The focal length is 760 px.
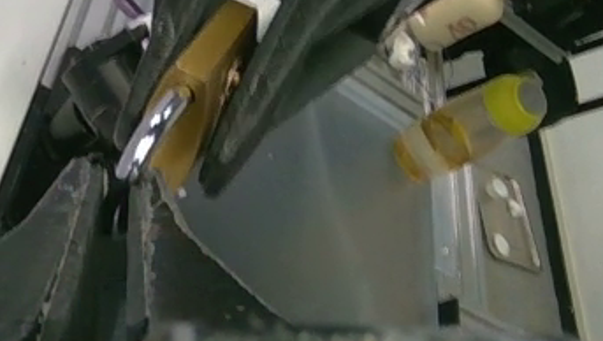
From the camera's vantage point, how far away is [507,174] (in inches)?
115.35

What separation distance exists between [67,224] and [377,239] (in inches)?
31.29

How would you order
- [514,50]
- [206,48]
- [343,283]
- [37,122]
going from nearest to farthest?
1. [206,48]
2. [37,122]
3. [343,283]
4. [514,50]

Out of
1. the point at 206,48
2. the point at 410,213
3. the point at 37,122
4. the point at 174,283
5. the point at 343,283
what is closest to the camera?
the point at 174,283

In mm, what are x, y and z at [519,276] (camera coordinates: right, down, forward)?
(681, 333, 2692)

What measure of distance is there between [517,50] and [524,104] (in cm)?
70.0

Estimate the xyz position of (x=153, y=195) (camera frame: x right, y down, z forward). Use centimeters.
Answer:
(-2.4, 0.4, 12.1)

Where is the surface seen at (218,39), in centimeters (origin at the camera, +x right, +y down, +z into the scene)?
(-1.7, -2.7, 15.4)

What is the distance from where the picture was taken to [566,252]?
280.0 cm

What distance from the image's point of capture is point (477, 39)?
4.929 feet

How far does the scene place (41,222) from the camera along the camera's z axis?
0.10 m

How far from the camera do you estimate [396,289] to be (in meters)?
0.87

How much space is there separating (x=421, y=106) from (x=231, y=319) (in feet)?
3.32

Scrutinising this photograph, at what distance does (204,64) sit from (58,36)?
1.915 feet

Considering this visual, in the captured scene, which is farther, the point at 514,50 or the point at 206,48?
the point at 514,50

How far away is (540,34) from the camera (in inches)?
58.95

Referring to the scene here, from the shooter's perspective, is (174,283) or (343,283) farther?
(343,283)

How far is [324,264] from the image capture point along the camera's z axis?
813mm

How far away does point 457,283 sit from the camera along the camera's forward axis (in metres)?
0.93

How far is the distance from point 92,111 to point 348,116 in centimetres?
46.1

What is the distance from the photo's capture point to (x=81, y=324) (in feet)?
0.30

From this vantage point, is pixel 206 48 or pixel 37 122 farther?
pixel 37 122

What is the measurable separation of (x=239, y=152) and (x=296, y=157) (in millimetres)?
695
